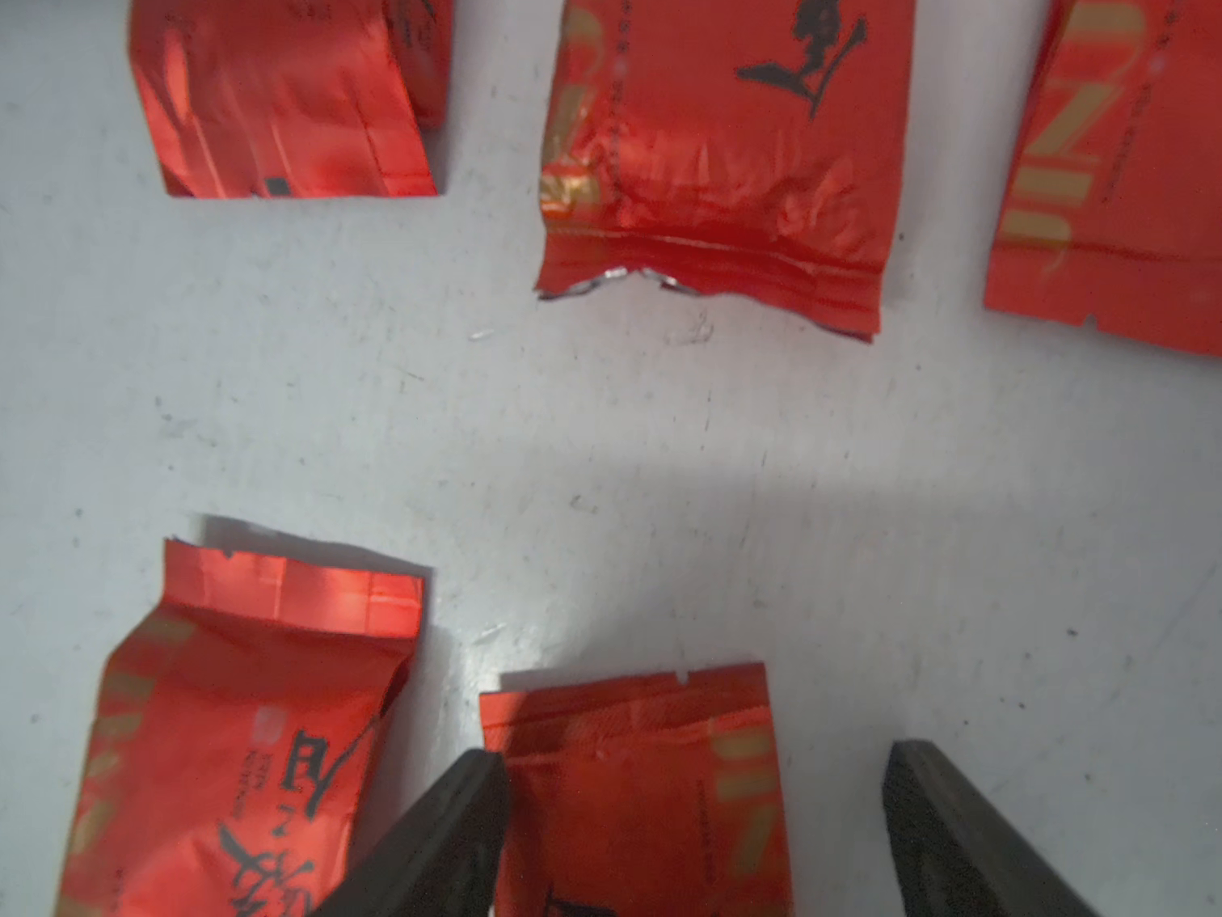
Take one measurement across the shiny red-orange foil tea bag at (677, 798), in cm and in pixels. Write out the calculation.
Real size ~ 4.5 cm
Edges: (511, 811), (781, 790)
Apparent size = sqrt((781 - 511)**2 + (811 - 790)**2) = 271 px
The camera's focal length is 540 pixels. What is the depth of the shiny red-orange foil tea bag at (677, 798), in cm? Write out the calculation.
Depth = focal length * real size / apparent size = 540 * 4.5 / 271 = 9.0 cm
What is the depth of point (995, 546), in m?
0.092
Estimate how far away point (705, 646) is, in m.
0.099
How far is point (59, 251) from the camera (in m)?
0.116
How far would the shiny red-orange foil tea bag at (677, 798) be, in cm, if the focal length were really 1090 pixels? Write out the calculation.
Depth = focal length * real size / apparent size = 1090 * 4.5 / 271 = 18.1 cm
